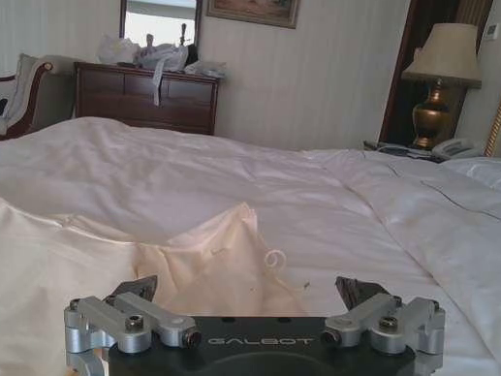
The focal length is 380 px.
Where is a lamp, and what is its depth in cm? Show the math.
Location: (445, 62)
Edges: (437, 24), (445, 123)
Size in pixels = √((445 - 437)² + (123 - 24)²) = 99 px
Physical size ≈ 57.1 cm
Distance from the camera = focal length × physical size / size in pixels = 380 × 57.1 / 99 = 219.2 cm
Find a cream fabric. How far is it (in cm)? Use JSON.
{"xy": [4, 266], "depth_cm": 44.9}
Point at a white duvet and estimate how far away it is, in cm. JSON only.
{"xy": [411, 227], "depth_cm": 72.3}
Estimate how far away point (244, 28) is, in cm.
340.9
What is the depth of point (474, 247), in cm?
58.5
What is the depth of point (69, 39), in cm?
344.4
